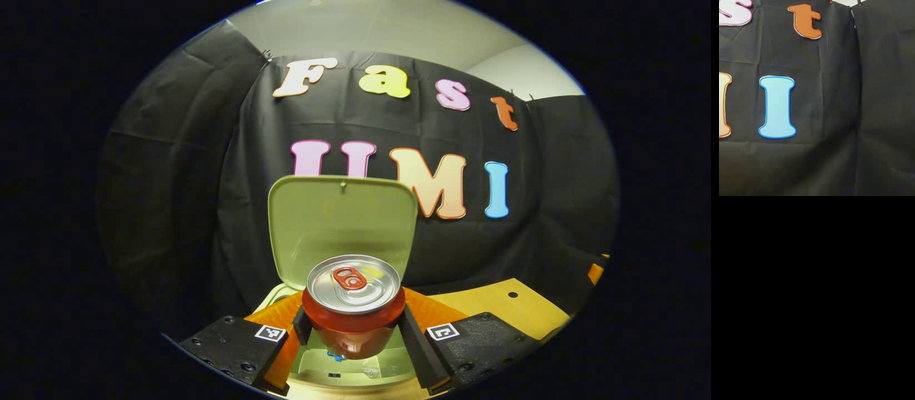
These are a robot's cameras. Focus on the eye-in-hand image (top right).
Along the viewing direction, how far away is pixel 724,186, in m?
About 0.668 m.
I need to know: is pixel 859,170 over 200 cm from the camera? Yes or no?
No.
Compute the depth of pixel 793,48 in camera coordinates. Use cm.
I'd estimate 96.3 cm.
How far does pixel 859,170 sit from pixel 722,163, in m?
Estimated: 0.710 m.
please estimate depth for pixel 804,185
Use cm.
Depth: 86.5 cm.
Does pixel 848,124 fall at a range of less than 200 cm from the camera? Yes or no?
Yes.
